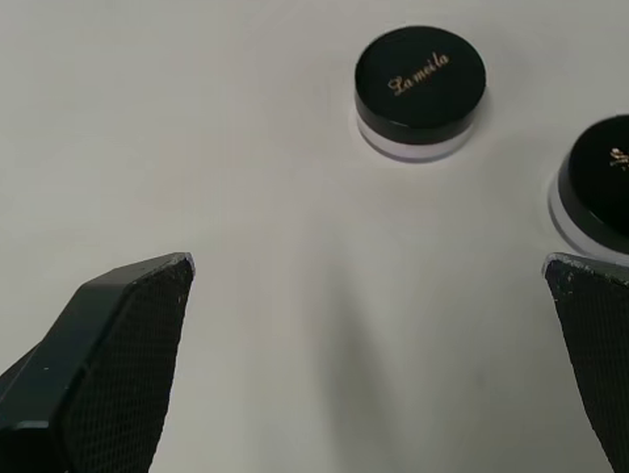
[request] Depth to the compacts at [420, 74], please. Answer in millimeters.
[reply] 199
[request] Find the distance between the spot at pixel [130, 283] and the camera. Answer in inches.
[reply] 2.9
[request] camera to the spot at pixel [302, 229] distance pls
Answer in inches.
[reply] 8.0
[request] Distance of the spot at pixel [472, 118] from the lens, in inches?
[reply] 7.9
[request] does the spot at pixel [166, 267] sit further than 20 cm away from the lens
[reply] No
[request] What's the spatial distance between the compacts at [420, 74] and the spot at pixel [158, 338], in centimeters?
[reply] 15.6
